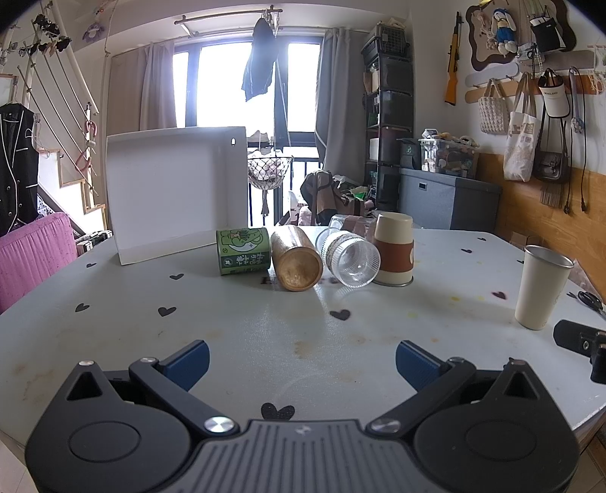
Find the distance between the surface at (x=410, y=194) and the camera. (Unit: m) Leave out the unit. 1.79
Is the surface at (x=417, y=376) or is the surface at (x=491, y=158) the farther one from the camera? surface at (x=491, y=158)
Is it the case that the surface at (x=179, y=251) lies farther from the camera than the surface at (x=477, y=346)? Yes
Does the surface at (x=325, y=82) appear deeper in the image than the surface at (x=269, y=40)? Yes
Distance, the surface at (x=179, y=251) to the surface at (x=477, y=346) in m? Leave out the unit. 0.56
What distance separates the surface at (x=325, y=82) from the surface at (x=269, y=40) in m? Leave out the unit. 0.87
